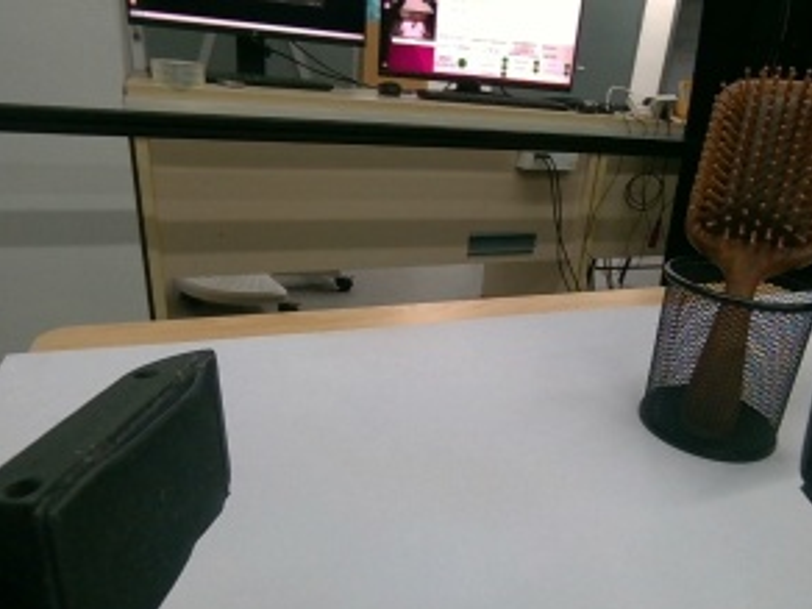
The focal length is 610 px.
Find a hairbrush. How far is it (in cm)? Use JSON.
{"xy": [768, 187], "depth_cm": 35.4}
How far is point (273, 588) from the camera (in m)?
0.24
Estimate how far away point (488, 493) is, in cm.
30.2
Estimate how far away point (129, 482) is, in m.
0.07
